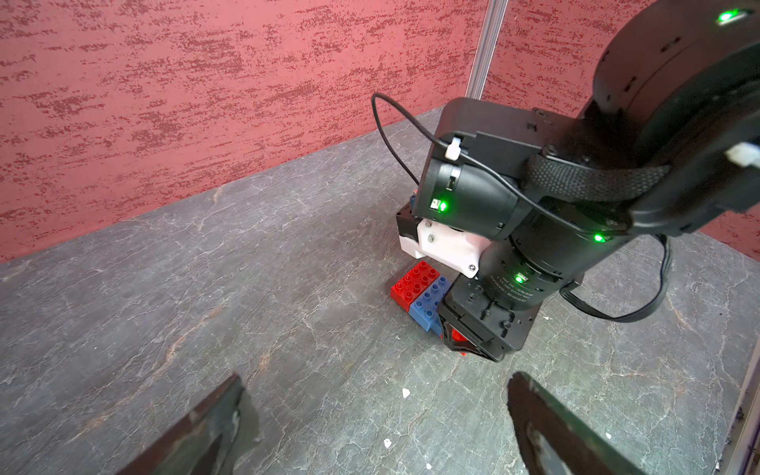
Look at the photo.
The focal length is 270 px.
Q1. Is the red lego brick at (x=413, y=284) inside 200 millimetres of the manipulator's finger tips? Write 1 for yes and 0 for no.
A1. 0

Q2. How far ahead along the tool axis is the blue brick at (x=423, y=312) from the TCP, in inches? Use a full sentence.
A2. The axial distance from the jaws to the blue brick at (x=423, y=312) is 7.3 inches.

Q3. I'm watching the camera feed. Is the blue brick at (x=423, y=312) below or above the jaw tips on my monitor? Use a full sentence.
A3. The blue brick at (x=423, y=312) appears above the jaw tips in the image.

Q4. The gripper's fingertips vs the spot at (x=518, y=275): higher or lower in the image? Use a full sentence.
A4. The gripper's fingertips are lower in the image.

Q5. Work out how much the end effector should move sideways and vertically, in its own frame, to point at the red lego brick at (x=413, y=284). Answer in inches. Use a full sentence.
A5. It's 1.8 inches right and 4.8 inches down in the gripper's frame.

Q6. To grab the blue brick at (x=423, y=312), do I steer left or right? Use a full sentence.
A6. Aligning the TCP with the blue brick at (x=423, y=312) requires a shift to the right.

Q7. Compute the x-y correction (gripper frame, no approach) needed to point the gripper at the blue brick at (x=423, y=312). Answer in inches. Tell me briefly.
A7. The gripper should go 2.2 inches right and 5.3 inches down.

